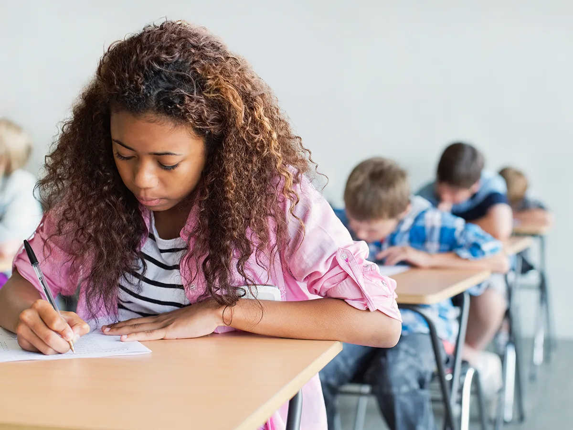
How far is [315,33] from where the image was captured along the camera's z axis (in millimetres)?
4391

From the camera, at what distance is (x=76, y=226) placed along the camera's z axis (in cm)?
123

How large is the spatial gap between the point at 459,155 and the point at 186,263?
227 cm

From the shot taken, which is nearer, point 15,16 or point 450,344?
point 450,344

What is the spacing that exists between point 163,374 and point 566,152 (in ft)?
12.5

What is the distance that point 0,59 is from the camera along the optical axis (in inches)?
161

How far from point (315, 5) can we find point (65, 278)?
137 inches

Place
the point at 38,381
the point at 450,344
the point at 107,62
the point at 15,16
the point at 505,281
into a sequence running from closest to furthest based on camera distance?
the point at 38,381, the point at 107,62, the point at 450,344, the point at 505,281, the point at 15,16

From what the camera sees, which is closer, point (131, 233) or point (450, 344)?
point (131, 233)

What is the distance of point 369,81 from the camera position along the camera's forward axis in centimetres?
438

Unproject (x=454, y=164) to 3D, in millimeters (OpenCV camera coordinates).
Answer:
(781, -237, 3154)

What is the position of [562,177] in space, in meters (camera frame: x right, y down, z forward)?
(1.69, -0.23, 4.15)

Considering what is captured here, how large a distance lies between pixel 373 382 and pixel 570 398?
170 centimetres

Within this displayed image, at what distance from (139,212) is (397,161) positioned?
129 inches

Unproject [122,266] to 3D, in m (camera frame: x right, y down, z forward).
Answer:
(-0.29, 0.09, 1.20)

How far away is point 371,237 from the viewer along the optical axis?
2.21 metres

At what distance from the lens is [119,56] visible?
108 centimetres

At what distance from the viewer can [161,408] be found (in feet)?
2.44

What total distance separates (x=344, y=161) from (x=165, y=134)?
3447mm

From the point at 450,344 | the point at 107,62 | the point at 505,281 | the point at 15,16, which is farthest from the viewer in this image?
the point at 15,16

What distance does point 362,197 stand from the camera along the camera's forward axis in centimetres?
215

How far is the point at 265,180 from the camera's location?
45.3 inches
